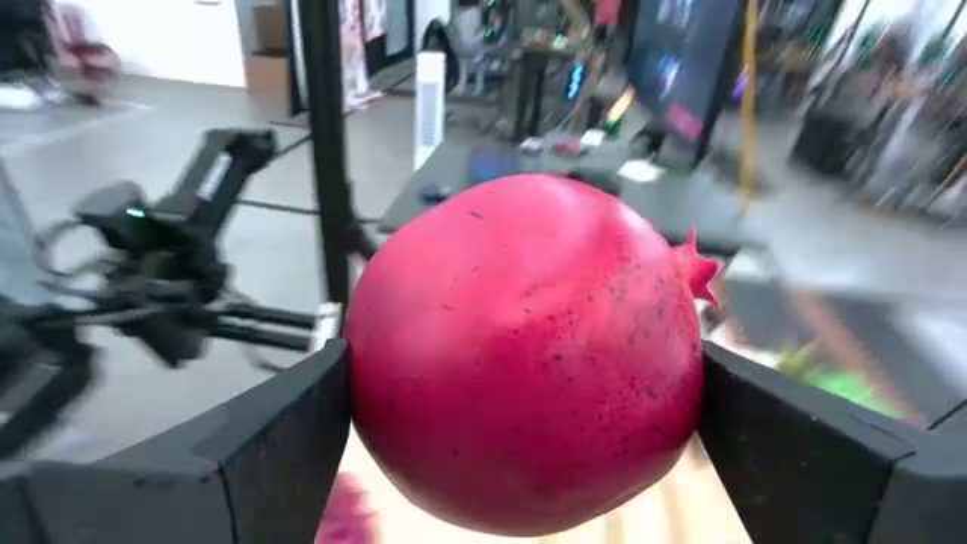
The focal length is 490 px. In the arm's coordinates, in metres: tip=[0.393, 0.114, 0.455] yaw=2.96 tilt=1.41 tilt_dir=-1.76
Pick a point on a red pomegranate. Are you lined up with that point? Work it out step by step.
Red pomegranate: pixel (522, 325)
Going straight down, the gripper lands at: (527, 359)
Offset right in the image ≈ -0.006 m
Offset up in the image ≈ -0.019 m (measured parallel to the ground, though from here the point appears above the landing spot)
Image right, in the arm's axes = (cos(yaw), sin(yaw)) = (cos(2.96), sin(2.96)) = (-0.984, 0.181)
Image up, in the arm's axes = (-sin(yaw), cos(yaw)) = (-0.181, -0.984)
Move = offset right × image right + offset up × image up = -0.006 × (-0.984, 0.181) + (-0.019) × (-0.181, -0.984) = (0.009, 0.018) m
New position = tip + move = (0.393, 0.114) + (0.009, 0.018) = (0.402, 0.132) m
Length of the move = √(0.009² + 0.018²) = 0.02012 m
Lined up (within 0.02 m)? 0.02012 ≥ 0.02, so no
